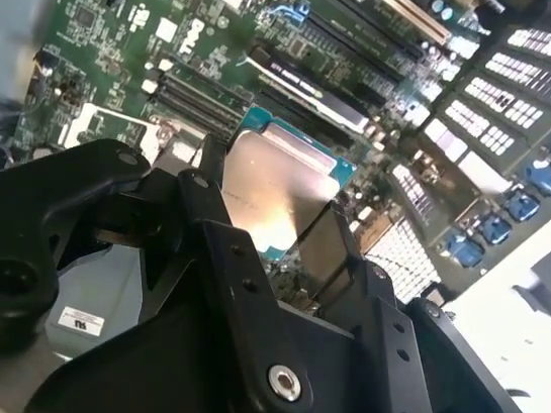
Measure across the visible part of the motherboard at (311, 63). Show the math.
True span ~ 32.0 cm
Opposite edges: (37, 63), (460, 63)
Span in the image = 460 - 37 = 423 px
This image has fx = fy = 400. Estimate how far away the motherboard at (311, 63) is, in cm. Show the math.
Depth = focal length * true span / span in the image = 400 * 32.0 / 423 = 30.3 cm
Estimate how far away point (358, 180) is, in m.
0.36
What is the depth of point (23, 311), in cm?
5.8
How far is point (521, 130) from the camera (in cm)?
23.6
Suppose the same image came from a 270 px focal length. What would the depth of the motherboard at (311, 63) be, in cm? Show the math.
Depth = focal length * true span / span in the image = 270 * 32.0 / 423 = 20.4 cm
